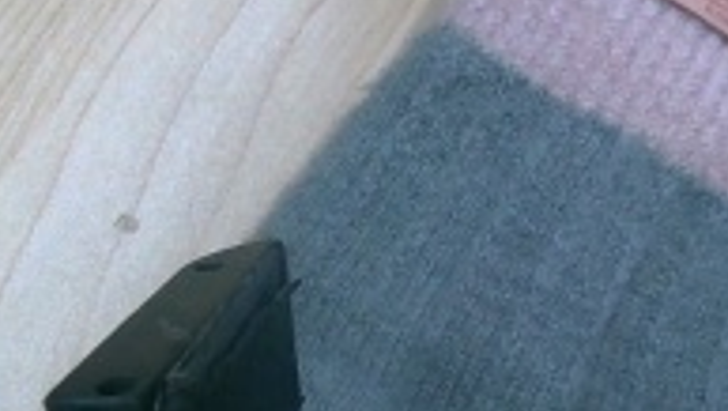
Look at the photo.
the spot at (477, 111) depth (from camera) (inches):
6.5
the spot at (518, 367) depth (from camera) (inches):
5.7
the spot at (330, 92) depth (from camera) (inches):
6.9
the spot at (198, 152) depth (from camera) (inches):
6.7
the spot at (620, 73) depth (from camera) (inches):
6.7
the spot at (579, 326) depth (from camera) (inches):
5.8
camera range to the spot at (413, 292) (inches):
5.9
